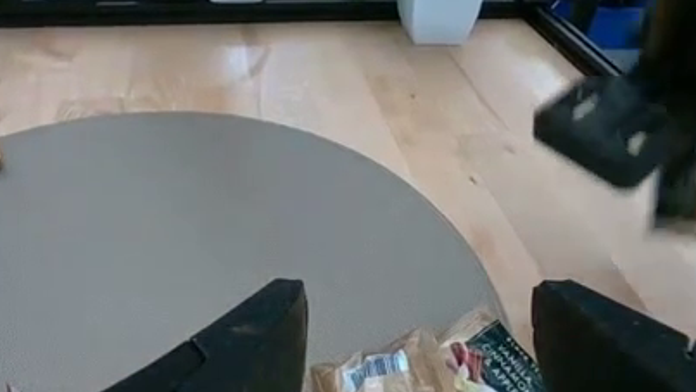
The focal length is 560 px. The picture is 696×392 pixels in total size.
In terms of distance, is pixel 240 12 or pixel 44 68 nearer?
pixel 44 68

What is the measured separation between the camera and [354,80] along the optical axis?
47.0 centimetres

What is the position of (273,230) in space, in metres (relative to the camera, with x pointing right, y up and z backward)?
(-0.043, -0.020, -0.325)

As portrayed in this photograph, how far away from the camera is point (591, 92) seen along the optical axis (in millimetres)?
251

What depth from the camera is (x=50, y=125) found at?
389 millimetres

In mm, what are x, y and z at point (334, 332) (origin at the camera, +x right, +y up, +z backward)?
(-7, -67, -274)

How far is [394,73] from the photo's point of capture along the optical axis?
483 mm

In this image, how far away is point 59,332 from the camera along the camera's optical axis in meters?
0.26

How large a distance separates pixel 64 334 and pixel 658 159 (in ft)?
0.91

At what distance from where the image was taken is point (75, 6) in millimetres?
499

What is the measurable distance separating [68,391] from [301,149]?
0.678 feet

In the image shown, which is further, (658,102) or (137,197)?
(137,197)

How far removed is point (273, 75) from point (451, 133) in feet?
0.51

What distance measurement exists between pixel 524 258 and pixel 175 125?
253 millimetres

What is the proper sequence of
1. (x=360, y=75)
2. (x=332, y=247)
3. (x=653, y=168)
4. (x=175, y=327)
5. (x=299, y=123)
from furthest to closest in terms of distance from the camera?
(x=360, y=75), (x=299, y=123), (x=332, y=247), (x=175, y=327), (x=653, y=168)

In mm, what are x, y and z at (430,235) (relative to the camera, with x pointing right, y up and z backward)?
(49, -24, -330)

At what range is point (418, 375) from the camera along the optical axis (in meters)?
0.24

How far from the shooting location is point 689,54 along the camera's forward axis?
233 mm

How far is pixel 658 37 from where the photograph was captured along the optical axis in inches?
9.36

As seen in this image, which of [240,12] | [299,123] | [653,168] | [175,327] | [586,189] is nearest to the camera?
[653,168]

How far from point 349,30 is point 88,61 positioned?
0.770 feet

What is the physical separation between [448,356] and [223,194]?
17.0cm

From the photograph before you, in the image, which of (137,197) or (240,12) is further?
(240,12)
